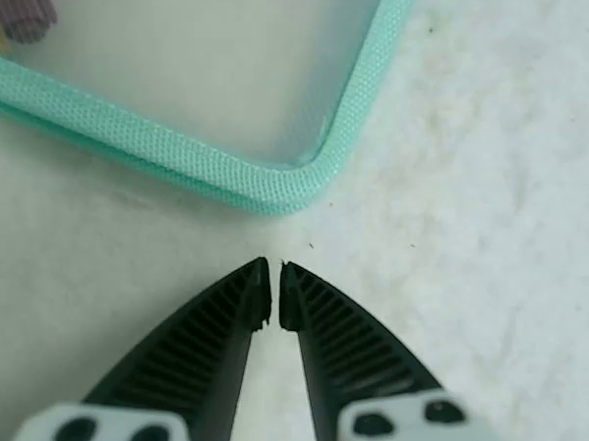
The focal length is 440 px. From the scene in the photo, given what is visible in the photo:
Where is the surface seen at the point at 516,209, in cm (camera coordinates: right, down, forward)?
(9.0, -0.4, 17.8)

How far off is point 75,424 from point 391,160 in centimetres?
13.7

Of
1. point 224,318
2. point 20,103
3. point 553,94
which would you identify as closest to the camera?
point 224,318

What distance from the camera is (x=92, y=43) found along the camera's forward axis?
0.17 m

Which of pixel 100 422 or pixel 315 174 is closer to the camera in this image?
pixel 100 422

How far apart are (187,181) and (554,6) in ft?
0.56

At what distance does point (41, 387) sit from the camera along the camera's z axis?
153 mm

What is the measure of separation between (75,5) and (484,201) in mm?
172

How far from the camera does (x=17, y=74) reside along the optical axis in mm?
147

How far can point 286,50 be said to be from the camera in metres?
0.17

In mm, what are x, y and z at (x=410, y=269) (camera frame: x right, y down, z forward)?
(45, 19, 171)

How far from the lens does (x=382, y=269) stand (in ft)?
0.56

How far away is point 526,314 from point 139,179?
158 mm

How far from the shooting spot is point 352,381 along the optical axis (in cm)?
9.1

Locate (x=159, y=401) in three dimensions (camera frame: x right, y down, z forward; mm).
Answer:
(-26, 36, 88)

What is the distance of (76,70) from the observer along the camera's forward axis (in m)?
0.16

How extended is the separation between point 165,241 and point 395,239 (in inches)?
3.41

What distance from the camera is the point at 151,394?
89 mm

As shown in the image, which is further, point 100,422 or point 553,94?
point 553,94

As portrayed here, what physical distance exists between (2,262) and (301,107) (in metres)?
0.12

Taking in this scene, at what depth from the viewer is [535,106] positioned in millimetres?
184

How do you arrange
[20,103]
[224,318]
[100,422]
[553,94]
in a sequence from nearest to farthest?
[100,422], [224,318], [20,103], [553,94]

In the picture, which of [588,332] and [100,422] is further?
[588,332]
